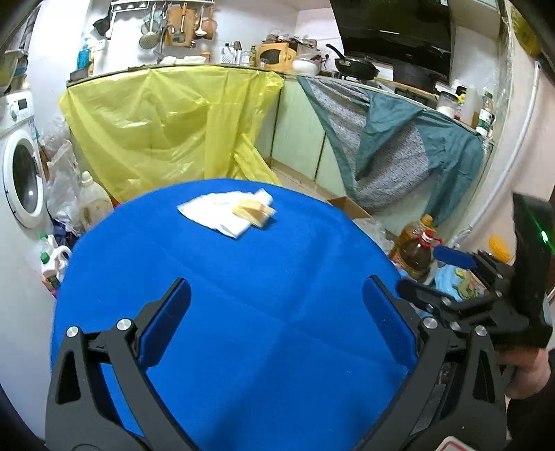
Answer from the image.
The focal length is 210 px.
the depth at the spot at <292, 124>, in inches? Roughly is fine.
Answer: 53
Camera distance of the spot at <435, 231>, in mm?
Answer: 714
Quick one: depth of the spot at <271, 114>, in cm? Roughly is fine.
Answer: 139
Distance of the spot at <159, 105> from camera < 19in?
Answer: no
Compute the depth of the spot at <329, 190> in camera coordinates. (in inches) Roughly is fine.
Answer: 51
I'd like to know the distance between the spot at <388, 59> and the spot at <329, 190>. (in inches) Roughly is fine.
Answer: 43
